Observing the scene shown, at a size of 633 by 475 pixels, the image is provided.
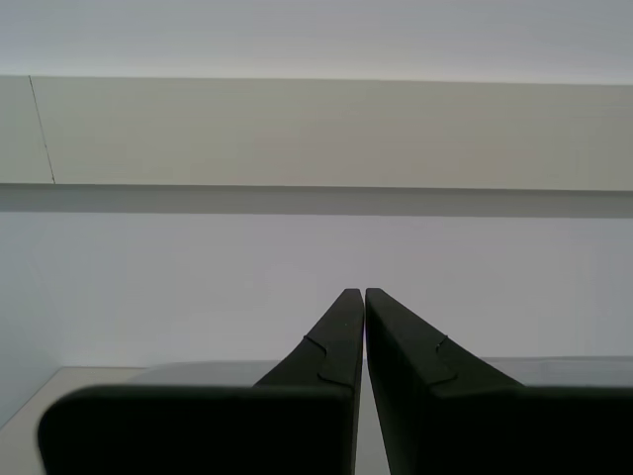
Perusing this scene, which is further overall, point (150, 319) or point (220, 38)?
point (150, 319)

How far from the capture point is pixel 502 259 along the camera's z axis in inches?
20.51

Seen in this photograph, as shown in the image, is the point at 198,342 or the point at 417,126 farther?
the point at 198,342

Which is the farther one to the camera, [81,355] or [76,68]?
[81,355]

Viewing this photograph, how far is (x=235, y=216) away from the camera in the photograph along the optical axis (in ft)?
1.616

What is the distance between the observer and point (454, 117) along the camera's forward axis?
0.422m

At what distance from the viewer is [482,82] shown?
0.412 metres

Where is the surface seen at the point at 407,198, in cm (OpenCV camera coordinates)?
(10.5, -5.3, 48.8)

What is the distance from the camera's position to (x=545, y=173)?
447mm

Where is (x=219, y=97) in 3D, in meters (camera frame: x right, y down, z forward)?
(-0.111, -0.151, 0.407)

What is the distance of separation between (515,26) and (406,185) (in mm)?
205

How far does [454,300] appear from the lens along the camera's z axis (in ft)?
1.774

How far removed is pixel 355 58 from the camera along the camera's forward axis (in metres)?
0.423

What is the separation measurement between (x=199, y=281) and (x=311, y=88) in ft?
0.948

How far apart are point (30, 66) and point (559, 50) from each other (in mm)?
581

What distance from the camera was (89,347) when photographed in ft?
1.814

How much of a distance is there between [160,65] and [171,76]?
0.040 m

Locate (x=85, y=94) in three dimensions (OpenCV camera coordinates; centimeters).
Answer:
(-25.0, -15.3, 40.2)

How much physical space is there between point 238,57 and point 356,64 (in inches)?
5.08

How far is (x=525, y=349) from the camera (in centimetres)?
57.3

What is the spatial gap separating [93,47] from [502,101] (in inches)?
17.63
